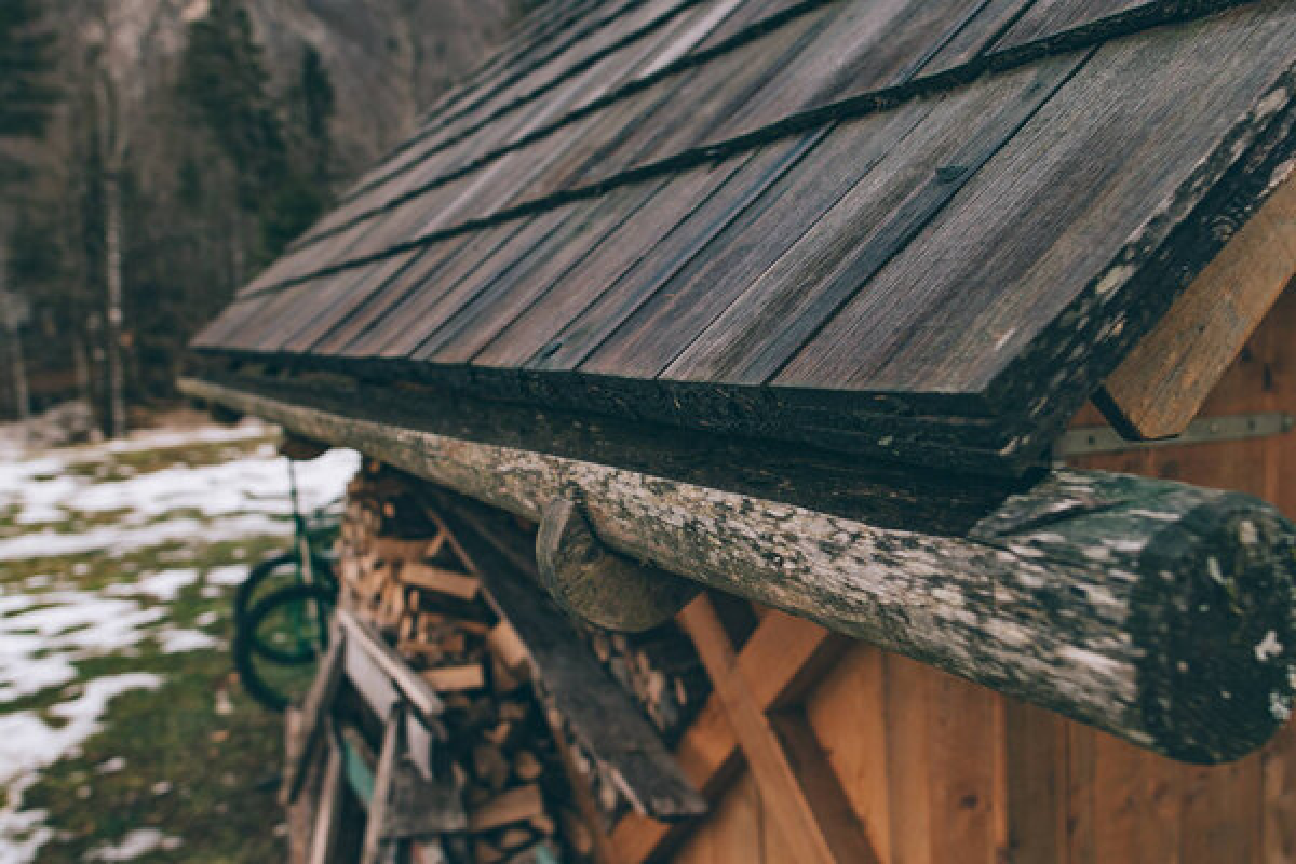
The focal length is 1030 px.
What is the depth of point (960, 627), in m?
0.842
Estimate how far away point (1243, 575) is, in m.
0.778
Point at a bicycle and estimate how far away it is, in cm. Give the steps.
Location: (286, 610)
Edges: (262, 705), (292, 461)
Span in pixels = √((292 - 262)² + (705 - 461)²) = 246 px
Physical span ≈ 105.0 cm
Distance = focal length × physical span / span in pixels = 1030 × 105.0 / 246 = 439.6 cm
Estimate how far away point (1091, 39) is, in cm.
101.2
